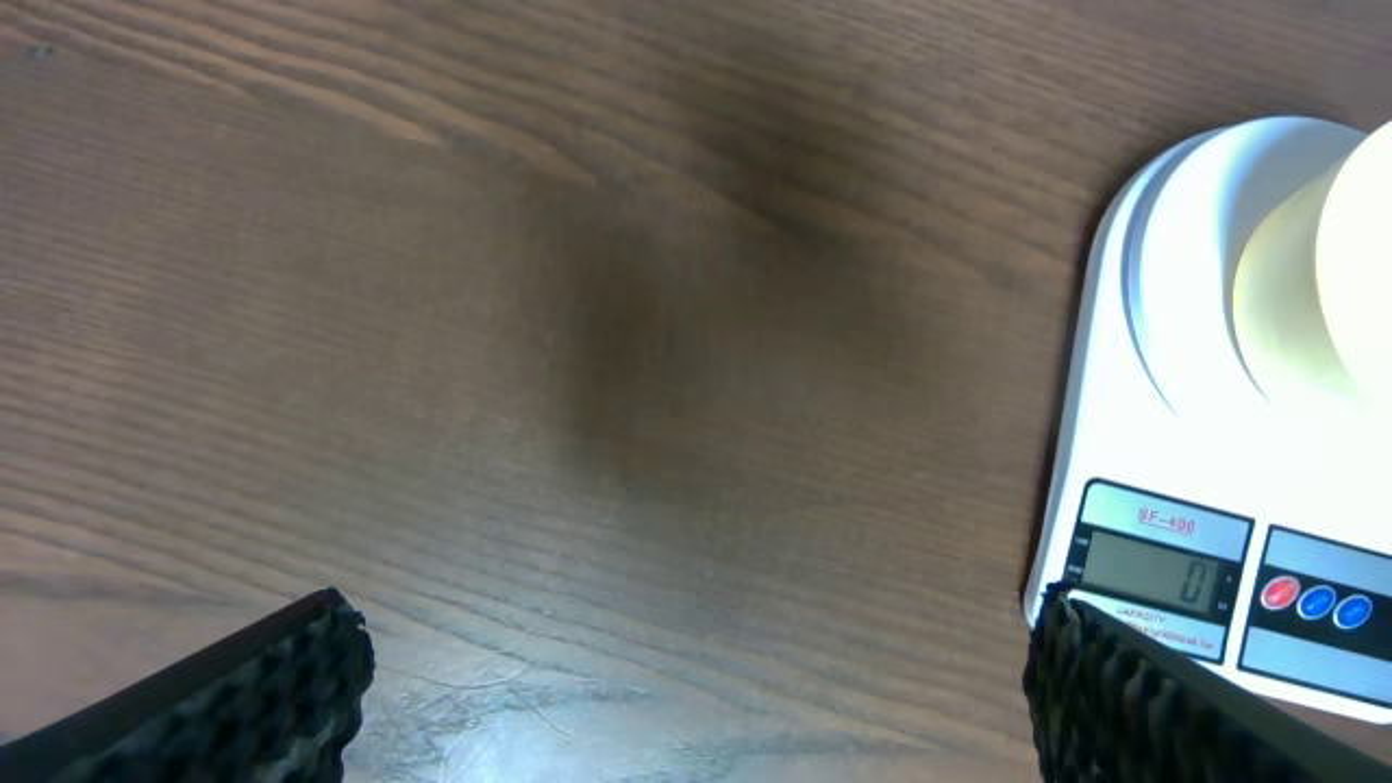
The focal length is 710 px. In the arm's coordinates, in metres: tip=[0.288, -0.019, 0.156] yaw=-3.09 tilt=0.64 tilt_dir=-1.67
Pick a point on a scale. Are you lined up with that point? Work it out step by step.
Scale: pixel (1214, 536)
Where the gripper would land, going straight down: (645, 564)
Error right in the picture ~ 0.209 m
Error up in the picture ~ 0.012 m
Picture right, in the arm's axes = (cos(yaw), sin(yaw)) = (cos(-3.09), sin(-3.09)) = (-0.999, -0.052)
Picture up, in the arm's axes = (-sin(yaw), cos(yaw)) = (0.052, -0.999)
Move = error right * picture right + error up * picture up = 0.209 * (-0.999, -0.052) + 0.012 * (0.052, -0.999) = (-0.208, -0.023) m
Goal = tip + move = (0.288, -0.019) + (-0.208, -0.023) = (0.080, -0.042) m
Distance to move = sqrt((-0.208)**2 + (-0.023)**2) = 0.209 m
Lined up (within 0.02 m)? 0.209 >= 0.02, so no
